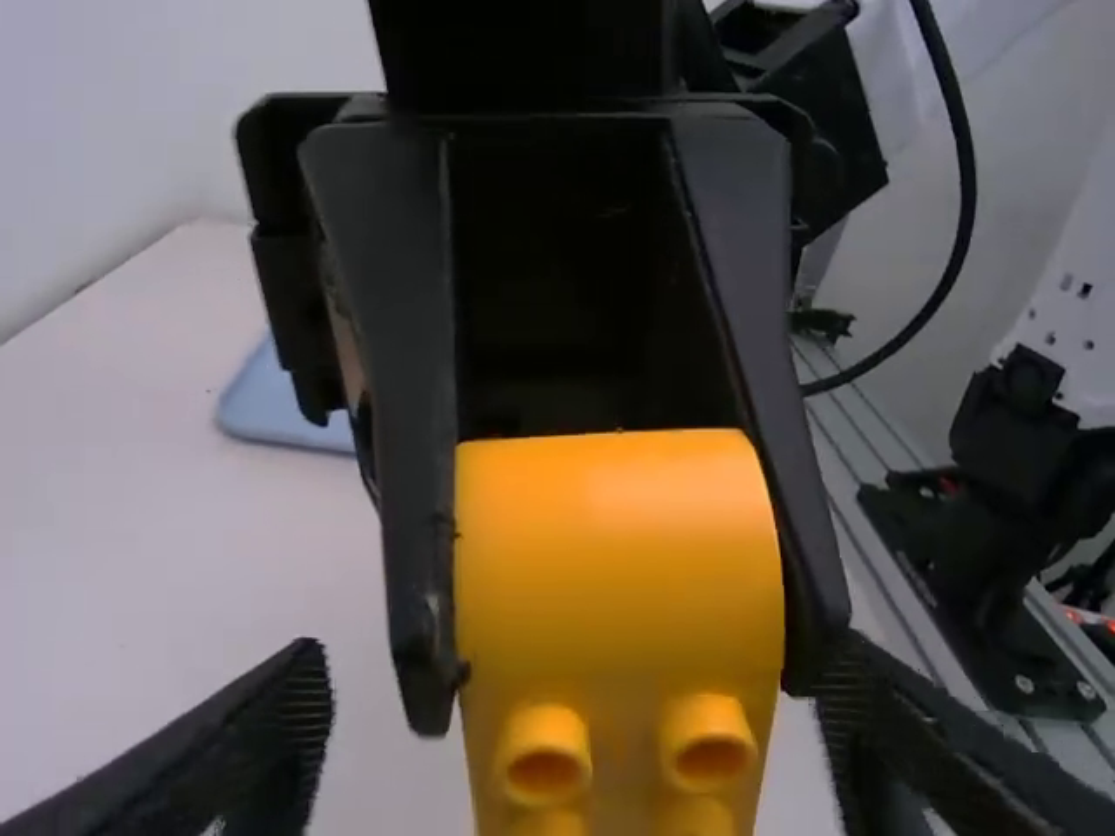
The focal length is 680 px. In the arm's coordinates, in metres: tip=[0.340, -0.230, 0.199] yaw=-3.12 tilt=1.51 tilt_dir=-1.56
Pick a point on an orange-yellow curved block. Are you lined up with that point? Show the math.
Orange-yellow curved block: at (617, 558)
Spot straight below the gripper: (575, 671)
Offset right in the picture ≈ -0.001 m
Offset up in the picture ≈ -0.016 m, after correcting for the viewing angle (in raw pixels, the point is above the landing spot)
Picture right, in the arm's axes = (cos(yaw), sin(yaw)) = (cos(-3.12), sin(-3.12)) = (-1.000, -0.022)
Picture up, in the arm's axes = (-sin(yaw), cos(yaw)) = (0.022, -1.000)
Move = offset right · picture right + offset up · picture up = -0.001 · (-1.000, -0.022) + (-0.016) · (0.022, -1.000) = (0.001, 0.016) m
Goal = tip + move = (0.340, -0.230) + (0.001, 0.016) = (0.341, -0.214) m
Length of the move = √(0.001² + 0.016²) = 0.016 m
Lined up (within 0.02 m)? 0.016 < 0.02, so yes
